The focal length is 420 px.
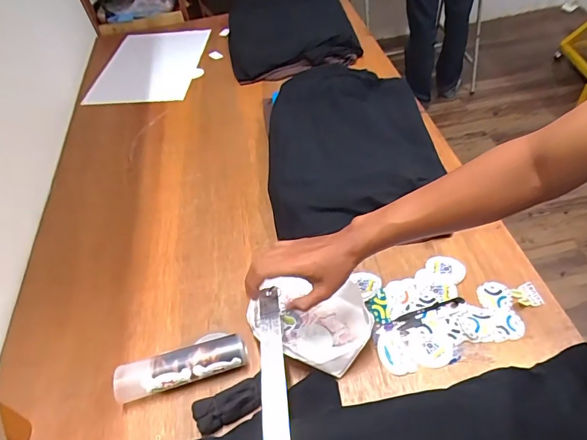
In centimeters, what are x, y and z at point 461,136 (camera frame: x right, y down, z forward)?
(88.0, -43.6, 213.4)

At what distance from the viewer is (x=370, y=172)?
0.795 m

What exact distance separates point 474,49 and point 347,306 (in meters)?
2.368

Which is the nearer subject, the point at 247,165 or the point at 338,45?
the point at 247,165

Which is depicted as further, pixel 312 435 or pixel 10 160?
pixel 10 160

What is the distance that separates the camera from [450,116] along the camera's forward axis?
7.447 ft

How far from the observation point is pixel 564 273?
154.4 centimetres

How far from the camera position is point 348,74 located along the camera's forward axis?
1008 millimetres

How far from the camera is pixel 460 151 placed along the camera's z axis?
2.062 meters

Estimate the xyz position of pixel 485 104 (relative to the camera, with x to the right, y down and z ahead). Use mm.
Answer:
(1105, -668, 2341)

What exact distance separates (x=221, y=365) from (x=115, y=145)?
0.666 m

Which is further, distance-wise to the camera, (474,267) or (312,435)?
(474,267)

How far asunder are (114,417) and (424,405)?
44.1 cm

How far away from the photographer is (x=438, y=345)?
24.56 inches

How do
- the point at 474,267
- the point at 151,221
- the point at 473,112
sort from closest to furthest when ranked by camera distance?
the point at 474,267 → the point at 151,221 → the point at 473,112

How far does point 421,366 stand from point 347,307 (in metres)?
0.144

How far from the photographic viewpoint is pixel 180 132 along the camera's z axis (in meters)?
1.021

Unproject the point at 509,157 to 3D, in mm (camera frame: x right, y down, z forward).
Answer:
(233, -67, 438)

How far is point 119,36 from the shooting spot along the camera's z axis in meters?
1.446

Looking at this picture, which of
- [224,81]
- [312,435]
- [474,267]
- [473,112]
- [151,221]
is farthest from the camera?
[473,112]

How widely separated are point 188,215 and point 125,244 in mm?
130

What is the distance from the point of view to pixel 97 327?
707 millimetres

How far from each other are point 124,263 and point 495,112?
215.8 centimetres
